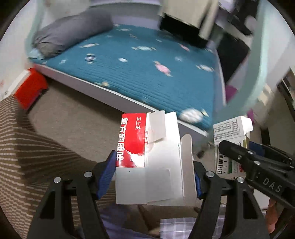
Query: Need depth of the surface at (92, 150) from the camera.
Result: About 74.5 cm.
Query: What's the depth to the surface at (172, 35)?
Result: Estimated at 104.8 cm.
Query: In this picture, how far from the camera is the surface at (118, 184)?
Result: 10.0 cm from the camera.
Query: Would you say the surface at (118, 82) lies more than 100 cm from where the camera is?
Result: no
